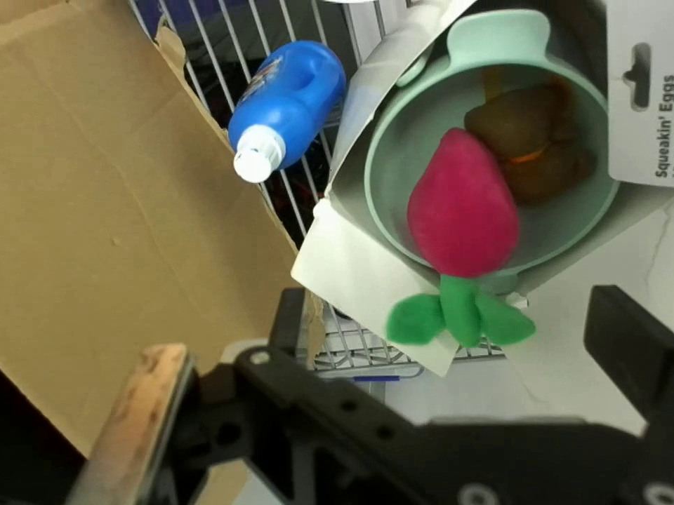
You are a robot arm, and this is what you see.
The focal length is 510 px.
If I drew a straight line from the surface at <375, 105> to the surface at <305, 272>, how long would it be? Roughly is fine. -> 4 inches
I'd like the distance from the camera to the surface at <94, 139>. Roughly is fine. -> 11 inches
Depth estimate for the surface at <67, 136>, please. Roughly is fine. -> 11 inches
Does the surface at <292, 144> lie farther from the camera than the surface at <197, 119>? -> No
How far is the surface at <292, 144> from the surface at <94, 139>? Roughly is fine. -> 4 inches
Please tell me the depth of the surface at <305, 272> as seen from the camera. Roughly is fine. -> 11 inches
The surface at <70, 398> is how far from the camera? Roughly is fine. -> 11 inches
